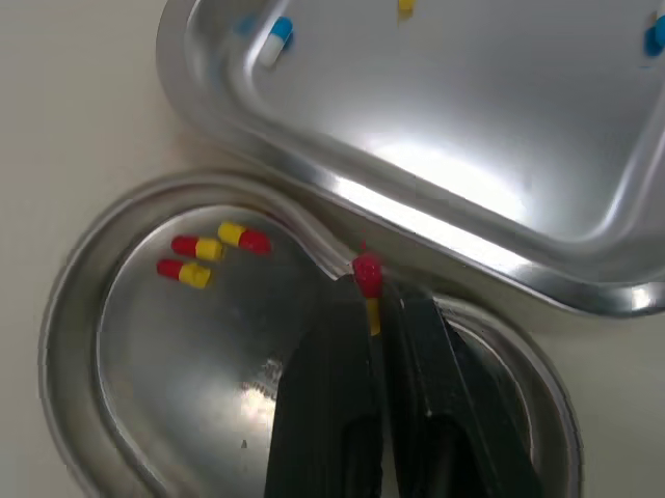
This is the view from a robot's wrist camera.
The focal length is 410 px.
(1) What is the depth value of point (238, 21)? Answer in a sentence.
Solution: The camera sees point (238, 21) at a depth of 163 mm.
(2) How far does the camera sit from point (365, 371)? Answer in a sentence.
Solution: The distance between the lens and point (365, 371) is 64 mm.
(3) Determine whether point (557, 267) is positioned at a distance of less than 80 mm from the camera. Yes or no?
Solution: no
(4) How far back from the lens is point (88, 467)? Answer in a sentence.
Solution: The distance from the camera to point (88, 467) is 132 mm.
(5) how far apart point (88, 467) and point (238, 21)
Answer in a sentence.
Solution: A string stretched from point (88, 467) to point (238, 21) would measure 172 mm.
